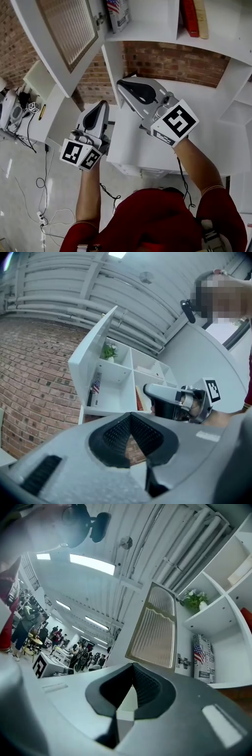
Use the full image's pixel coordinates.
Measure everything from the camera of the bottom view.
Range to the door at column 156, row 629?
1.0 ft

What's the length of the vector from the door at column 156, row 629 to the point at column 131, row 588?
4.9 ft

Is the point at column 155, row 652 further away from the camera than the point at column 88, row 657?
nope

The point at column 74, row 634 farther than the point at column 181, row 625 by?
14.4 ft

